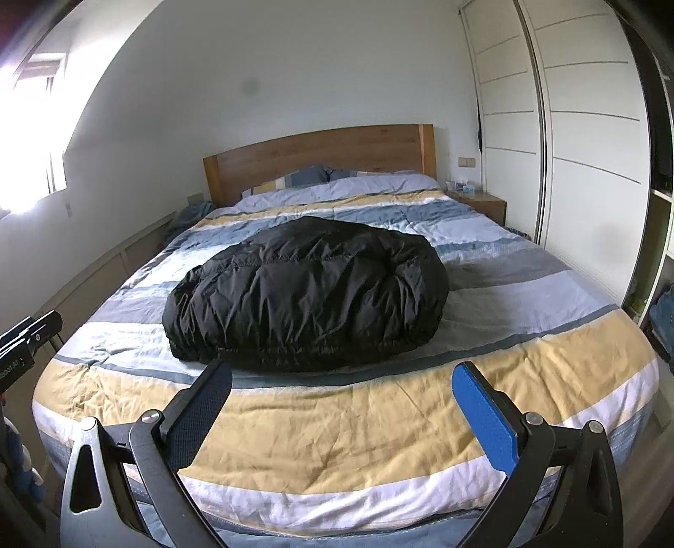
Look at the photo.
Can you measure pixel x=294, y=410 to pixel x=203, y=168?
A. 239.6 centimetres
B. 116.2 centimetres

A

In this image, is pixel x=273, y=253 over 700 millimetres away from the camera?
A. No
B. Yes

A

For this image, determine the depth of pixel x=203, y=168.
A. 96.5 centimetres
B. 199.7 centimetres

B

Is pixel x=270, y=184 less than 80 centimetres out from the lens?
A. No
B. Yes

A

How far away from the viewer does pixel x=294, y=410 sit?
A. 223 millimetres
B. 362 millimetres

B

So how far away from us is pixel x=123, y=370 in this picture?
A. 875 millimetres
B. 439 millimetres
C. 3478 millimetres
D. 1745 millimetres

B

